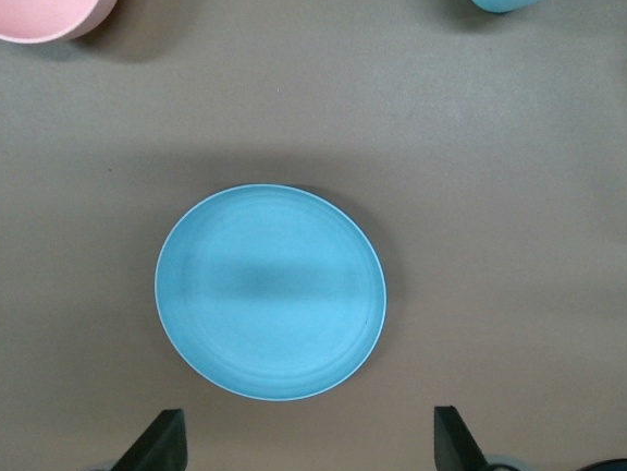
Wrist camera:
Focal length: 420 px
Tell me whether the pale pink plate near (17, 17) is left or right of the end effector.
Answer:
left
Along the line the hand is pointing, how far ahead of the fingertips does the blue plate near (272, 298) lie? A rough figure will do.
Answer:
221 millimeters
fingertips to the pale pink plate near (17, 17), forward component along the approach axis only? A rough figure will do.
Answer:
166 millimeters
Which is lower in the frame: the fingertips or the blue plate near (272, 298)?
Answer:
the fingertips
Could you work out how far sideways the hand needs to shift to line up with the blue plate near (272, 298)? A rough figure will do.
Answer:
left by 47 millimeters
